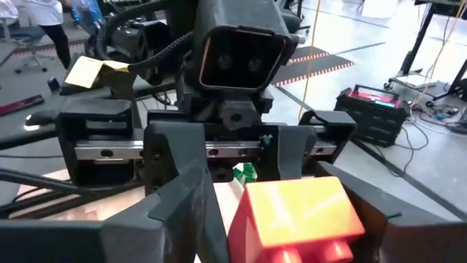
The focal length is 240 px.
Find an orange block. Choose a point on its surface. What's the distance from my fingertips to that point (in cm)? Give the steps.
Where the fingertips would meet: at (260, 174), depth ≈ 10.9 cm
Orange block: at (295, 223), depth ≈ 6.8 cm
Ahead = object depth − fingertip depth = 6.8 − 10.9 = -4.1 cm
Right of the fingertips ≈ 0.6 cm
Down from the fingertips ≈ 0.7 cm
Total distance = √(ahead² + right² + down²) = √((-4.1)² + 0.6² + 0.7²) = 4.2 cm
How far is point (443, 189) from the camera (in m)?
1.716
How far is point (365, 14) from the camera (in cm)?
492.0
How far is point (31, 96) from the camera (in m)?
1.018
